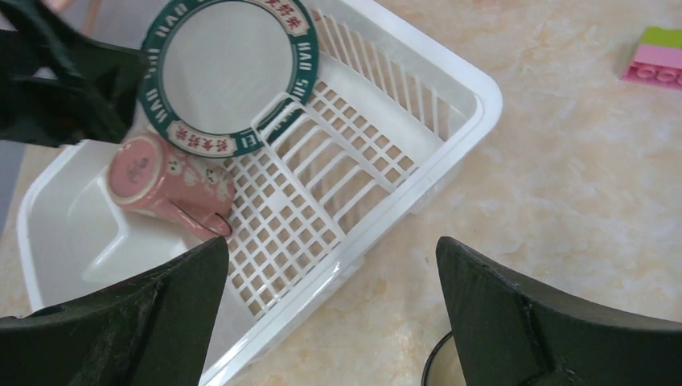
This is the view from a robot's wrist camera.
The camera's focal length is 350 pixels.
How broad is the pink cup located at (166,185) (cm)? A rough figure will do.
About 7 cm across.

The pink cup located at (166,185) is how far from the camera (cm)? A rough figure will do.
Its depth is about 35 cm.

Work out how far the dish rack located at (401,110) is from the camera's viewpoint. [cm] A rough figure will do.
About 39 cm.

